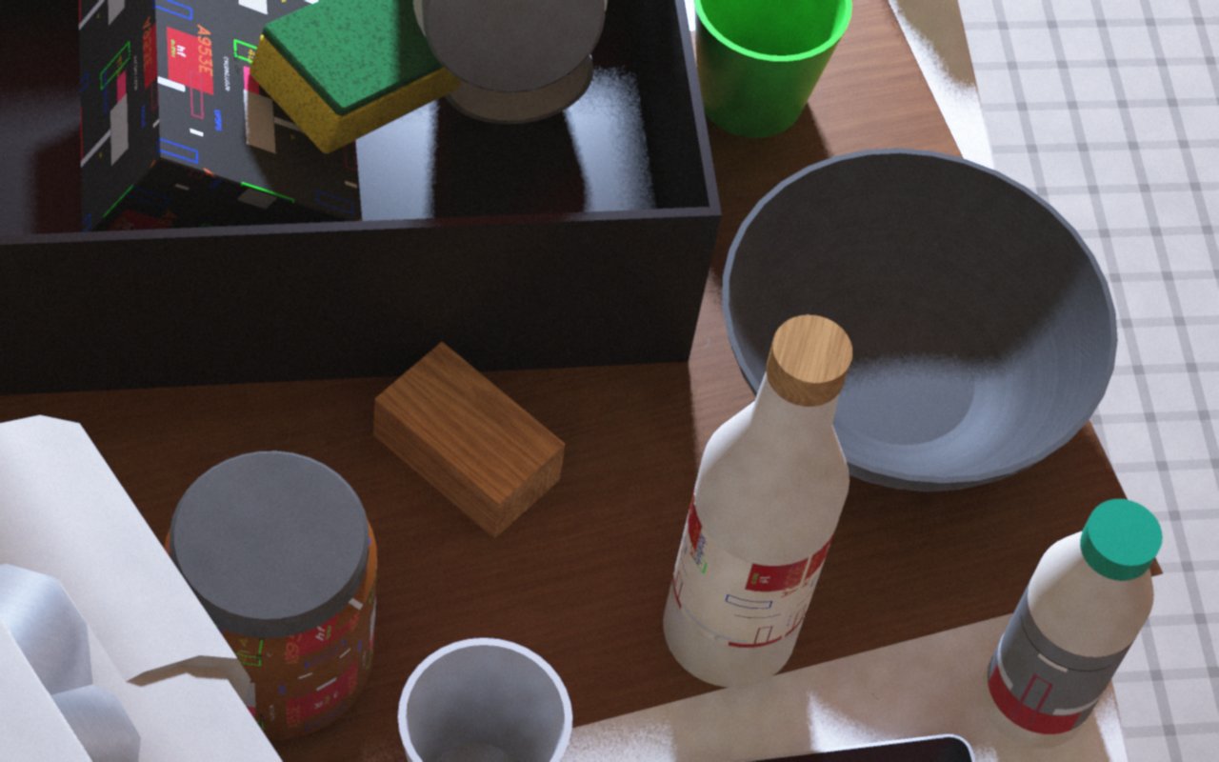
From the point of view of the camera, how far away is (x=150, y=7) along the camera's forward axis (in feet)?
3.827

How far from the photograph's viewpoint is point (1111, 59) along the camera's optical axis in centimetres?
216.6

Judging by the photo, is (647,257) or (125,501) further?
(647,257)

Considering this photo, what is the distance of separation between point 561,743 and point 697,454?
0.690 feet

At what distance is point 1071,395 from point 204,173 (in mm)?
407

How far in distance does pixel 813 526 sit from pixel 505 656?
0.458 ft

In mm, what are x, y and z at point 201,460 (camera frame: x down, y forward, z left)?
(36, 1178, 186)

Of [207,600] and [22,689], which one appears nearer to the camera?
[22,689]

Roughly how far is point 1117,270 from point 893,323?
848 mm

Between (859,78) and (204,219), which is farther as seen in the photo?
(859,78)

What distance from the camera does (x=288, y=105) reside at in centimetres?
116.8

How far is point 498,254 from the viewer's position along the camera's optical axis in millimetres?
1135

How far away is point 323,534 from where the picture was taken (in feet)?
3.408

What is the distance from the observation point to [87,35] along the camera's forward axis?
1.218 m

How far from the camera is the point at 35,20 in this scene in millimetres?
1298

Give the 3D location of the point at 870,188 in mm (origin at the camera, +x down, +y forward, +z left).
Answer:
(-92, 1240, -125)

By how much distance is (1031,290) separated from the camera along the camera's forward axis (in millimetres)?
1236
